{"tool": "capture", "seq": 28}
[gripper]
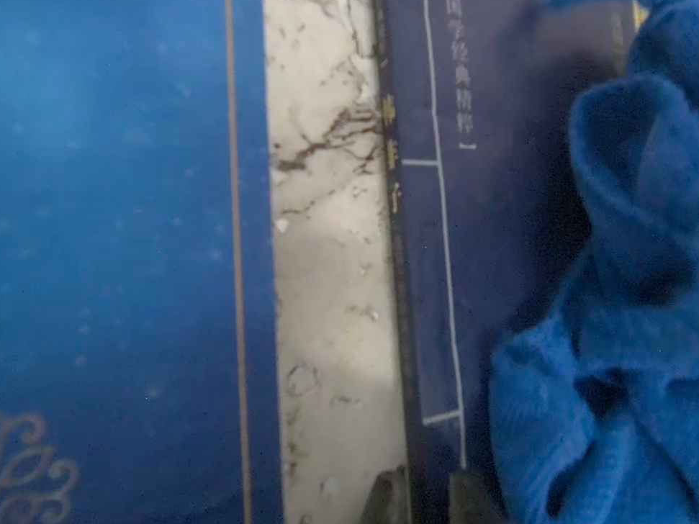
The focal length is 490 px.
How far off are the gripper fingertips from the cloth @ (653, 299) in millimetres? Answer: 59 millimeters
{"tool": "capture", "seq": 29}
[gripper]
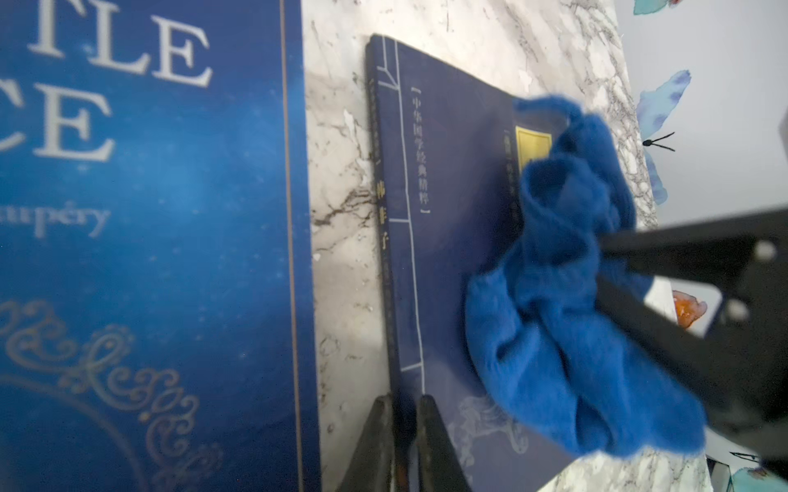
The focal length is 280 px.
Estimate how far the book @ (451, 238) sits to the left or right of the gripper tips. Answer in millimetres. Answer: Right by 22 millimeters
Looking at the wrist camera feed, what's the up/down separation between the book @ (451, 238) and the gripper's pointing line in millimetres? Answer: Up by 42 millimeters
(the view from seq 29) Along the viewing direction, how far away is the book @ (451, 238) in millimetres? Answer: 110 millimeters
